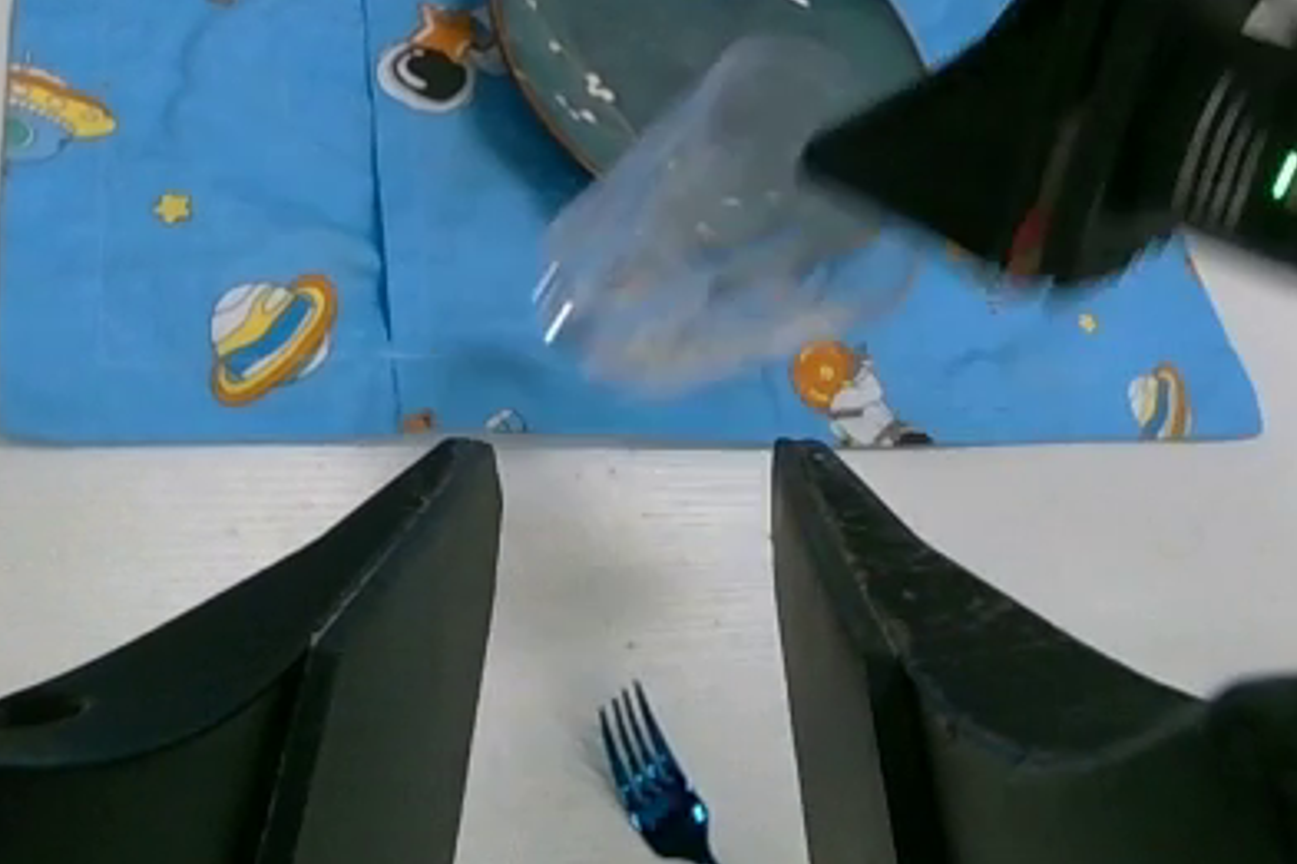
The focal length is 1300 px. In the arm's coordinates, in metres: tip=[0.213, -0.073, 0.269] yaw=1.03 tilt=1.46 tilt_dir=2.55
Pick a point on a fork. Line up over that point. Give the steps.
Fork: at (656, 796)
Going straight down, the gripper lands at: (252, 843)
Offset right in the picture ≈ 0.122 m
Offset up in the picture ≈ 0.023 m
Picture right, in the arm's axes = (cos(yaw), sin(yaw)) = (cos(1.03), sin(1.03)) = (0.515, 0.857)
Picture up, in the arm's axes = (-sin(yaw), cos(yaw)) = (-0.857, 0.515)
Move = offset right × picture right + offset up × picture up = 0.122 × (0.515, 0.857) + 0.023 × (-0.857, 0.515) = (0.043, 0.116) m
Target = tip + move = (0.213, -0.073) + (0.043, 0.116) = (0.256, 0.043) m
Length of the move = √(0.043² + 0.116²) = 0.124 m
Lined up already (within 0.02 m)? 0.124 ≥ 0.02, so no
